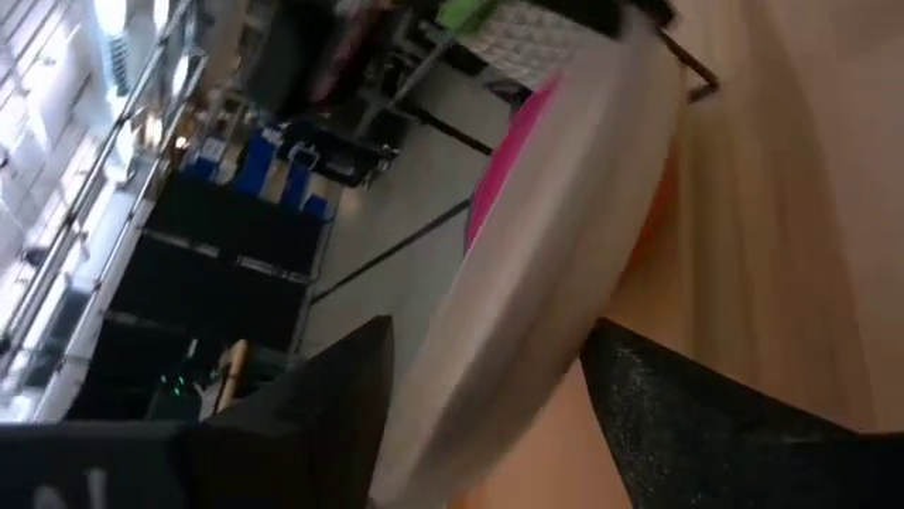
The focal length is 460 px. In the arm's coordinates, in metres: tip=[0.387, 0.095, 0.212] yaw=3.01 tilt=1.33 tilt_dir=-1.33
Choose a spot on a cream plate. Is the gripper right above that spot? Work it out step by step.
Cream plate: pixel (544, 269)
Going straight down, the gripper lands at: (896, 501)
Gap right in the image ≈ 0.023 m, ignoring height (the point only appears left of the landing spot because of the viewpoint)
Gap up in the image ≈ 0.001 m
Image right, in the arm's axes = (cos(yaw), sin(yaw)) = (cos(3.01), sin(3.01)) = (-0.991, 0.131)
Image up, in the arm's axes = (-sin(yaw), cos(yaw)) = (-0.131, -0.991)
Move = gap right * image right + gap up * image up = 0.023 * (-0.991, 0.131) + 0.001 * (-0.131, -0.991) = (-0.023, 0.002) m
Goal = tip + move = (0.387, 0.095) + (-0.023, 0.002) = (0.364, 0.097) m
Length of the move = sqrt((-0.023)^2 + 0.002^2) = 0.023 m
Lined up (within 0.02 m)? 0.023 >= 0.02, so no
